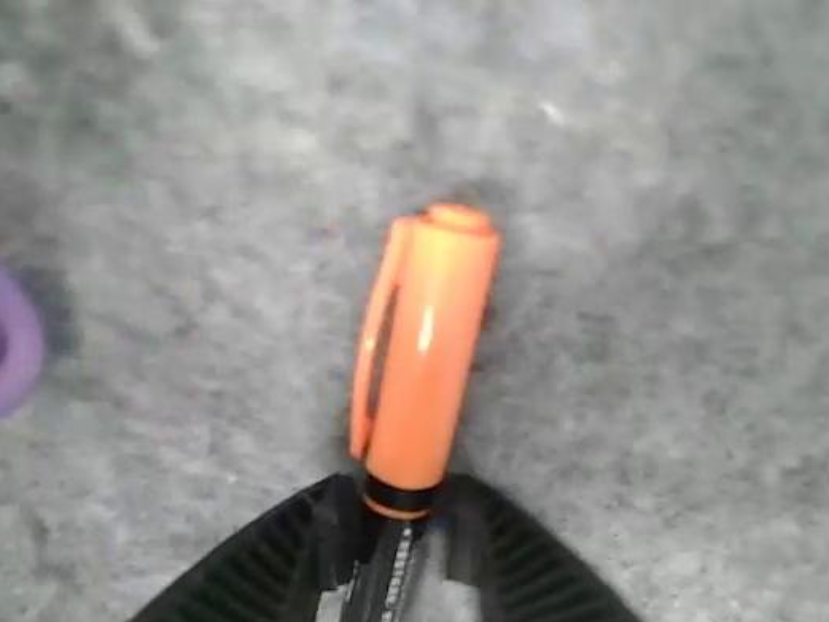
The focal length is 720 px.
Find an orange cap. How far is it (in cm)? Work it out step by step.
Pixel: (441, 253)
Edges: (376, 509), (452, 203)
Size in pixels = √((452 − 376)² + (509 − 203)²) = 315 px
Real size ≈ 5.4 cm
Depth = focal length × real size ÷ size in pixels = 720 × 5.4 ÷ 315 = 12.3 cm
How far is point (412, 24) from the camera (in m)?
0.11
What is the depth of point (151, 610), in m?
0.10
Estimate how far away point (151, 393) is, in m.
0.13
